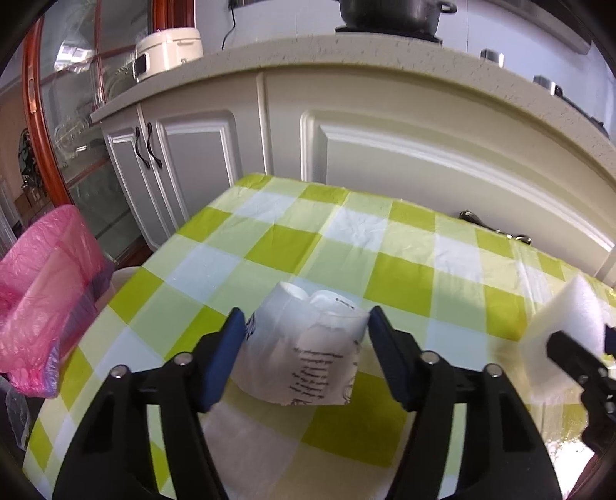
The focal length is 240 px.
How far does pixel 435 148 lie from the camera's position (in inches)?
9.41

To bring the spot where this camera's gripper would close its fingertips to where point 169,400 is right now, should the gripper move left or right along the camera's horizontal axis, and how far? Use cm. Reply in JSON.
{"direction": "left", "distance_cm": 4.1}

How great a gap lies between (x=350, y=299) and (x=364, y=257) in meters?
0.048

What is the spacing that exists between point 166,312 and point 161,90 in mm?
419

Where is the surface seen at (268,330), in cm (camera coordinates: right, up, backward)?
(-1.9, -3.8, -11.0)

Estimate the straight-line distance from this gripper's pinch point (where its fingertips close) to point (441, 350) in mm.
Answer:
102

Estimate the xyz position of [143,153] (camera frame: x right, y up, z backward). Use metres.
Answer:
(-0.441, 0.266, -0.483)

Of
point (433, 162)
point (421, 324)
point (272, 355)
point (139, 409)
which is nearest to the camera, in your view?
point (139, 409)

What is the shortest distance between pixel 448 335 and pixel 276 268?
150mm

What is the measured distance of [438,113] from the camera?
20.7 centimetres

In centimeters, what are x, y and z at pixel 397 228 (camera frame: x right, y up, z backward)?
(9.5, 2.5, -23.8)

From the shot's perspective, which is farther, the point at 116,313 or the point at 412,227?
the point at 412,227

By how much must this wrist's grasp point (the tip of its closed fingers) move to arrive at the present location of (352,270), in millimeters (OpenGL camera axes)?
(38, 20, -67)

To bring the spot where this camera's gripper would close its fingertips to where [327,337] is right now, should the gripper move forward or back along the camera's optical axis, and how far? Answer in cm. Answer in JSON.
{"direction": "back", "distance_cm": 2.5}

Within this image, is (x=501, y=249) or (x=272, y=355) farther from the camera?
(x=501, y=249)

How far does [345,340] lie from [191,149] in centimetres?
47.5

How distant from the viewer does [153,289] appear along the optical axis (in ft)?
0.604

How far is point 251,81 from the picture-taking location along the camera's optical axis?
0.894ft

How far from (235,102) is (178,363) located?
1.218 ft

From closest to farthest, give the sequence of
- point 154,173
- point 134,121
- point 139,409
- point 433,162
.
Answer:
point 139,409
point 433,162
point 134,121
point 154,173

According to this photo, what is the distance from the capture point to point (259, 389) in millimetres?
104

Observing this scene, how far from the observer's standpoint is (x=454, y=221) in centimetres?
24.9

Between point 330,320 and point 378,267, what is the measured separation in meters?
0.104

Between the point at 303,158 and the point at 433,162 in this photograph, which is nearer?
the point at 433,162

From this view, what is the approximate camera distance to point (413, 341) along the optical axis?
86 mm

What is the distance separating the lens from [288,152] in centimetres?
33.6

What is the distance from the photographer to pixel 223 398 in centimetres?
12.1
